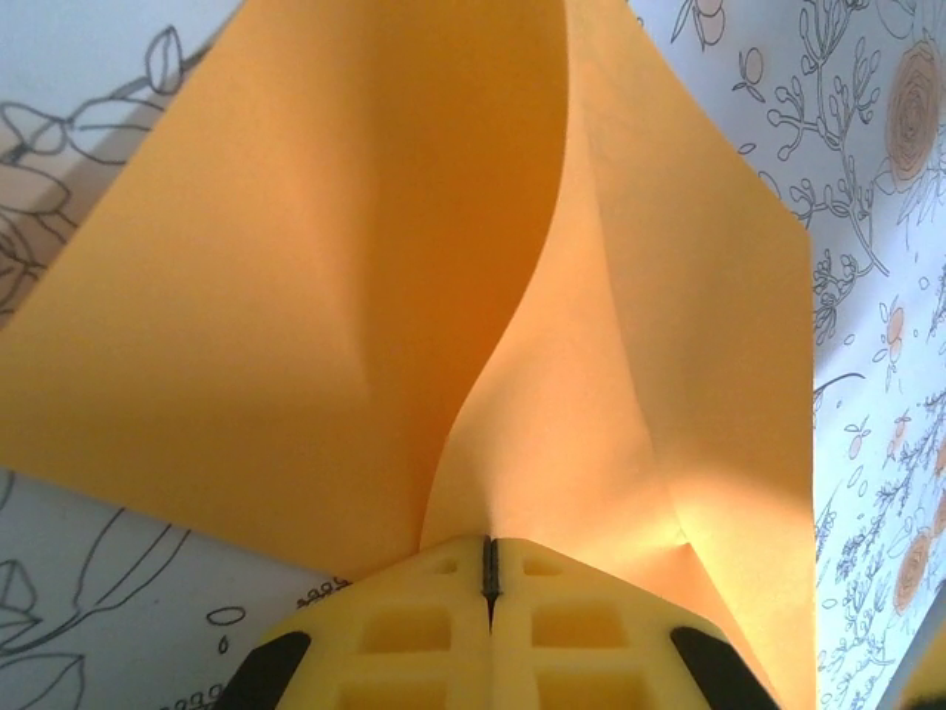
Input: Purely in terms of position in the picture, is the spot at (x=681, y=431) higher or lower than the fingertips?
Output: higher
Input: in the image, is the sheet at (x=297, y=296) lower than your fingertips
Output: no
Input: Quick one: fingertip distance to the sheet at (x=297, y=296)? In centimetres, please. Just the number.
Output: 5.4
